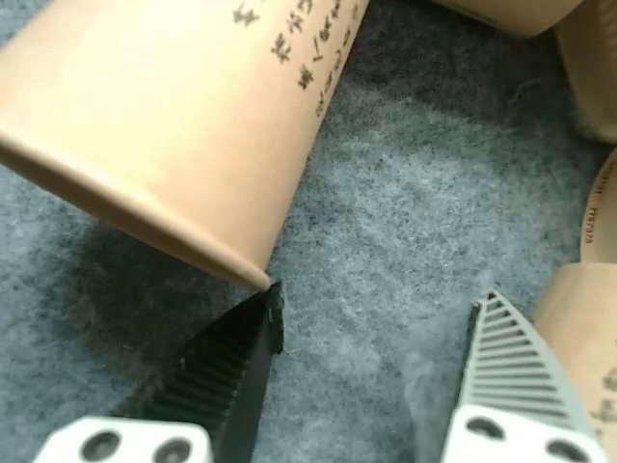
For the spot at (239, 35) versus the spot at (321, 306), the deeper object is the spot at (321, 306).
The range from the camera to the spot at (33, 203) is 0.13 meters.
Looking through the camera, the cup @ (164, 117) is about 0.07 meters away.
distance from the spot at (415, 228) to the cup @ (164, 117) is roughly 0.10 meters
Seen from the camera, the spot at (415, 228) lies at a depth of 0.14 meters.
